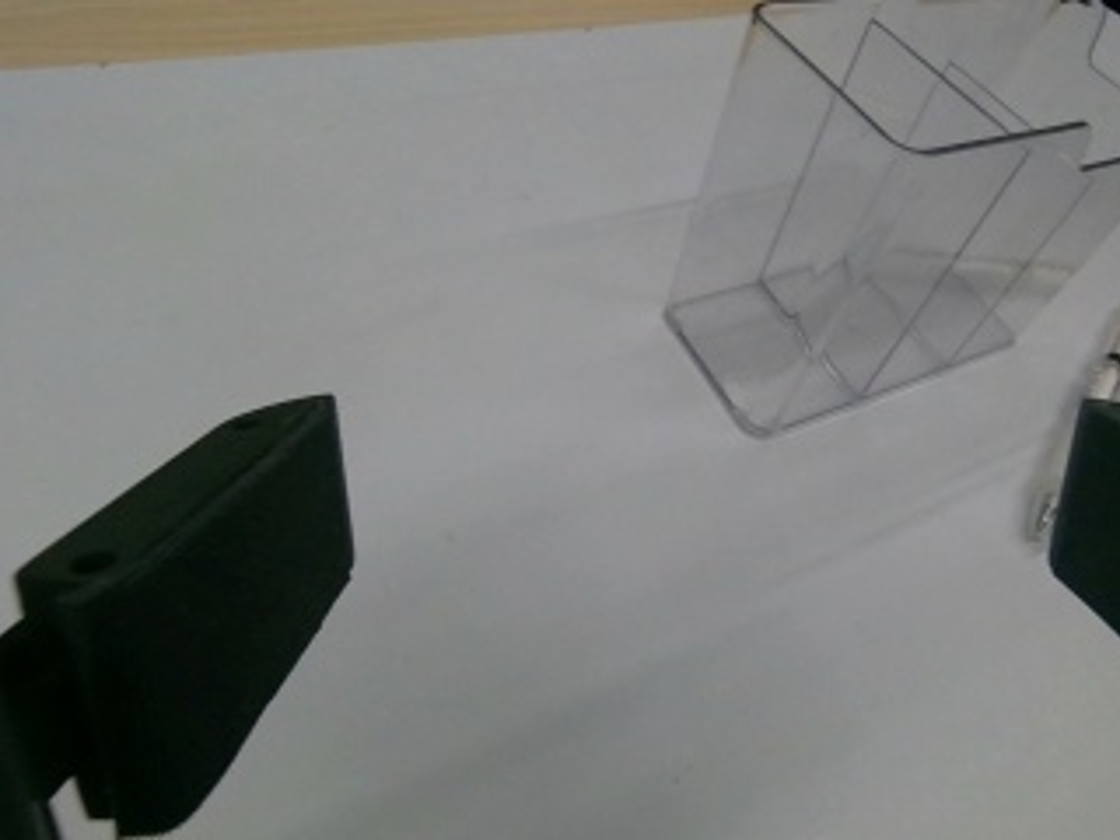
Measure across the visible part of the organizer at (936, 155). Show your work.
Real size ≈ 14.0 cm
Opposite edges: (683, 252), (1115, 87)
Apparent size = √((1115 − 683)² + (252 − 87)²) = 462 px
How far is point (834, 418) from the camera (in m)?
0.24
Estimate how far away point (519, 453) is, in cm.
21.2
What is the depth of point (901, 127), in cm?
20.1
